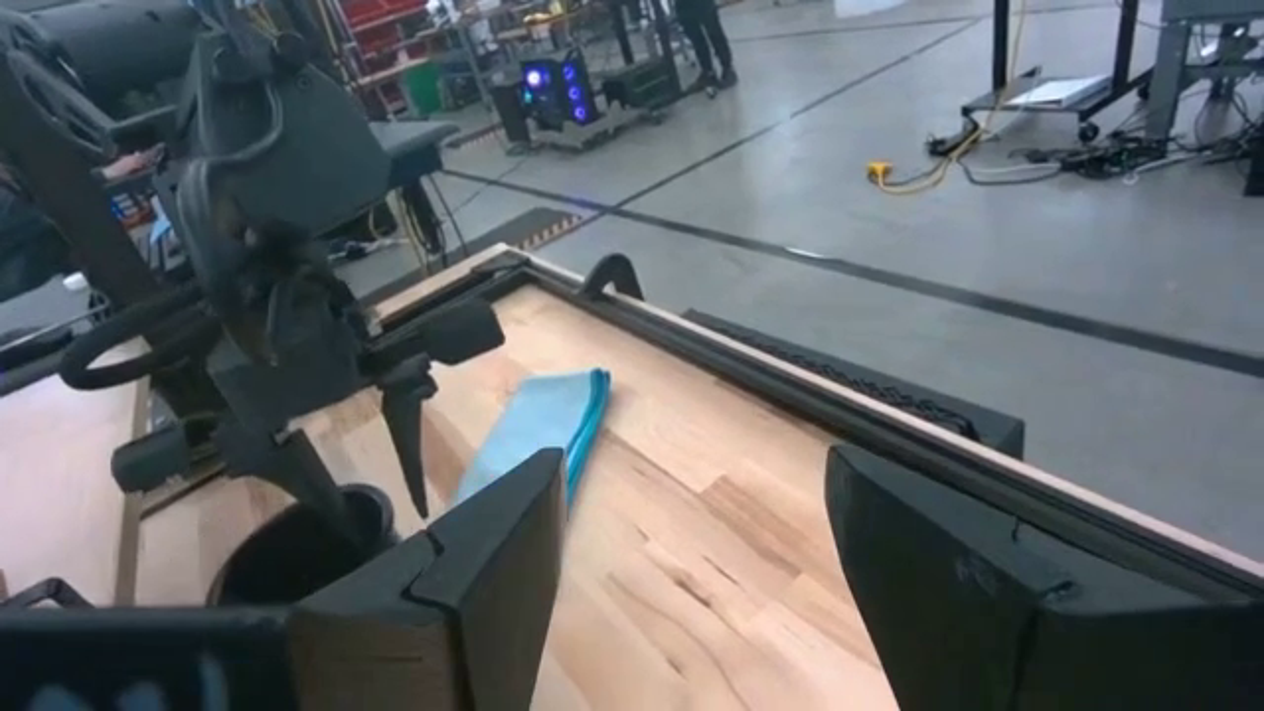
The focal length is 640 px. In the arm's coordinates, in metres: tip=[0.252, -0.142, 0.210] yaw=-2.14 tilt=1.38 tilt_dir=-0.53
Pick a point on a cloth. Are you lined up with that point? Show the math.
Cloth: pixel (550, 417)
Where the gripper would land, going straight down: below the image
Error right in the image ≈ -0.130 m
Error up in the image ≈ 0.335 m
Image right, in the arm's axes = (cos(yaw), sin(yaw)) = (cos(-2.14), sin(-2.14)) = (-0.539, -0.842)
Image up, in the arm's axes = (-sin(yaw), cos(yaw)) = (0.842, -0.539)
Move = error right * image right + error up * image up = -0.130 * (-0.539, -0.842) + 0.335 * (0.842, -0.539) = (0.352, -0.071) m
New position = tip + move = (0.252, -0.142) + (0.352, -0.071) = (0.604, -0.213) m
Length of the move = sqrt(0.352^2 + (-0.071)^2) = 0.359 m
Lined up (within 0.02 m)? 0.359 >= 0.02, so no
